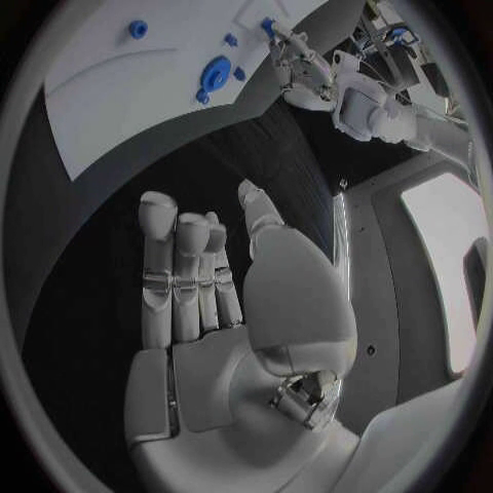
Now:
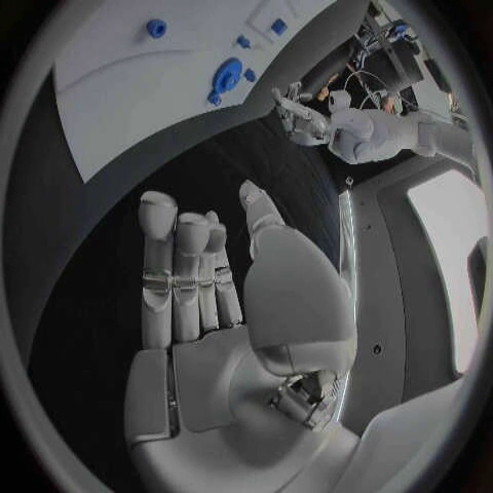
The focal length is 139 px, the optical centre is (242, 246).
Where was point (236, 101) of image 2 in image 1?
[226, 100]
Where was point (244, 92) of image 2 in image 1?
[235, 92]
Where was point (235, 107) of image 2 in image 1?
[226, 106]
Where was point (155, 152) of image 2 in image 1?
[143, 151]
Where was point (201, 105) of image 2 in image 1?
[190, 103]
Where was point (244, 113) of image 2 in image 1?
[236, 113]
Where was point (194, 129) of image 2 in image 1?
[183, 128]
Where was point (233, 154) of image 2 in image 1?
[226, 154]
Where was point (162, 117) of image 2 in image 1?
[148, 116]
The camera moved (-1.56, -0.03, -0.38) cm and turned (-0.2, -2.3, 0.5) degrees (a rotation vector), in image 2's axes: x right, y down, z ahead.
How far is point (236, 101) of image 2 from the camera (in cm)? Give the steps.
Same point in image 1: (226, 100)
Lens distortion: small
Without the rotation = (226, 100) rotated by (0.2, 2.3, -0.5) degrees = (230, 100)
Disparity in x = 230 - 236 = -6 px, too small to triangulate
Depth by eye ~ 27.4 cm
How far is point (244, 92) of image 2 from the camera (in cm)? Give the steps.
Same point in image 1: (235, 92)
Lens distortion: too large to triangulate
Depth by eye ~ 26.6 cm
